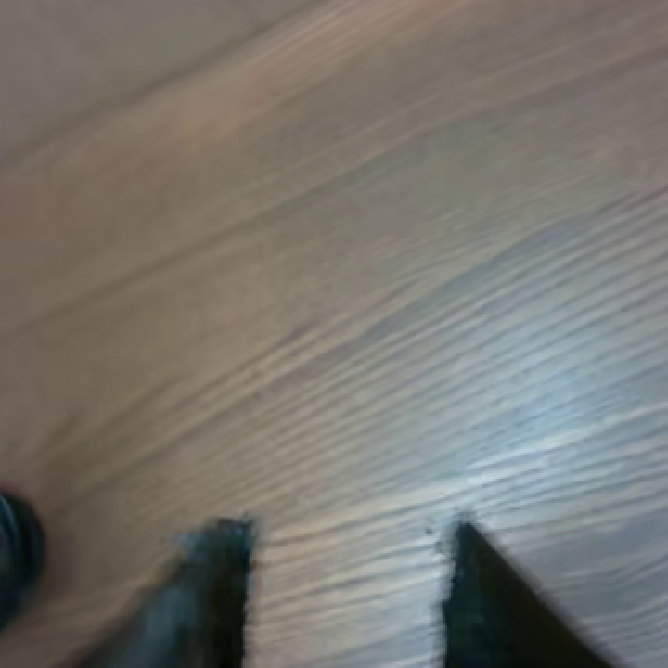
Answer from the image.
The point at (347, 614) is 0 inches above the table.
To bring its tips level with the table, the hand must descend 10 inches.
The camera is 14 inches above the table.
